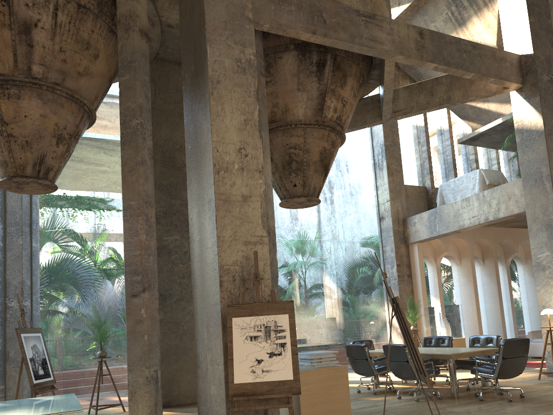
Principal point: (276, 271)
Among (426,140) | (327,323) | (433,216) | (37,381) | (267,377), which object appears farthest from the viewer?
(327,323)

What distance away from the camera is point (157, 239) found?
8.50m

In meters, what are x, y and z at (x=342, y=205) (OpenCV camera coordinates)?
(7.92, -7.97, 56.81)

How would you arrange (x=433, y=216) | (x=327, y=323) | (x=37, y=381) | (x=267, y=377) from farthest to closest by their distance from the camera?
(x=327, y=323), (x=433, y=216), (x=37, y=381), (x=267, y=377)

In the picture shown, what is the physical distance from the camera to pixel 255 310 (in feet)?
16.0

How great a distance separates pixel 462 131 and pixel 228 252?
52528 mm

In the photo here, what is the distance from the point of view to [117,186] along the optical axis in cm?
4843

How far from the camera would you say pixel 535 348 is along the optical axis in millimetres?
12679

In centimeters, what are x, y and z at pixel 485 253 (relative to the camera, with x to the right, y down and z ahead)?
(633, -55, 1439)

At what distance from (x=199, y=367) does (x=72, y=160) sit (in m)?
44.0

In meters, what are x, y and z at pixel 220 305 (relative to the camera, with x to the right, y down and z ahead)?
(-0.61, 0.36, 5.15)

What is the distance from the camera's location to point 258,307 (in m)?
4.88

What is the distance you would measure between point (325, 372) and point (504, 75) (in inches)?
278

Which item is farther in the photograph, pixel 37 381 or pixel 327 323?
pixel 327 323

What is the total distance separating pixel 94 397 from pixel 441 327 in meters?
31.5

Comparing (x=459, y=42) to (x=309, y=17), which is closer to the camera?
(x=309, y=17)

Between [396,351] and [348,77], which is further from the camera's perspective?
[348,77]

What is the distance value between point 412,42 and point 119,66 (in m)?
4.94

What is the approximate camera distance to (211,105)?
5.42 metres

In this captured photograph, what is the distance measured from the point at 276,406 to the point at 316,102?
590 centimetres

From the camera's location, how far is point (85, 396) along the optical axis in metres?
34.4

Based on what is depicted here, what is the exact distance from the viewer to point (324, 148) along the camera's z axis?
8.84m

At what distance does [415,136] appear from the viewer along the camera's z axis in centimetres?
5031
